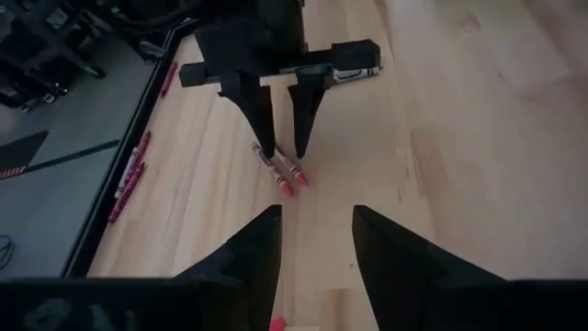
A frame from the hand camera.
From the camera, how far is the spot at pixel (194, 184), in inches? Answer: approx. 14.2 in
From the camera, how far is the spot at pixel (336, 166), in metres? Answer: approx. 0.292 m
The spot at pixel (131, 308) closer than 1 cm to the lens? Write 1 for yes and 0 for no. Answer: 0
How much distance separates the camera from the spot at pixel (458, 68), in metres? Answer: approx. 0.296 m
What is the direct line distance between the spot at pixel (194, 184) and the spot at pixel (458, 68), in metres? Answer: approx. 0.317 m
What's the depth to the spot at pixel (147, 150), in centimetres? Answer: approx. 44.3 cm
